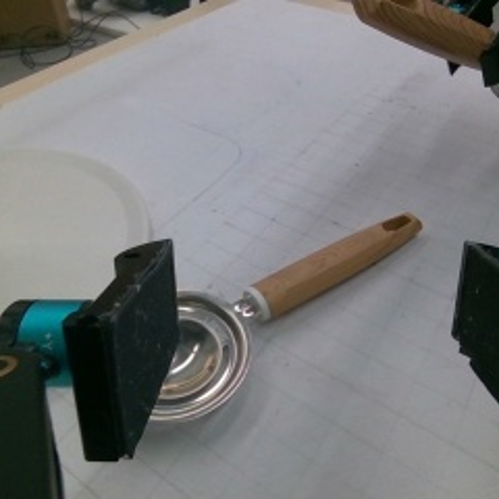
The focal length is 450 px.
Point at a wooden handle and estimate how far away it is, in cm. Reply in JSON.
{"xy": [312, 275], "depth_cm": 23.8}
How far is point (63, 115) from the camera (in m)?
0.387
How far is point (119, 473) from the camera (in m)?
0.184
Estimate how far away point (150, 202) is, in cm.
30.6
